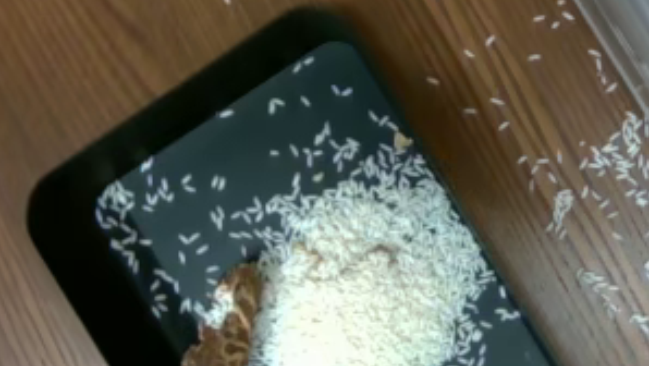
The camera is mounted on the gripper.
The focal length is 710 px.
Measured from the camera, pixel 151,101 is 0.391m away.
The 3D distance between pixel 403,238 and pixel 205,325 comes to 0.108m.
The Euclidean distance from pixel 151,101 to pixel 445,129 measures 0.154m.
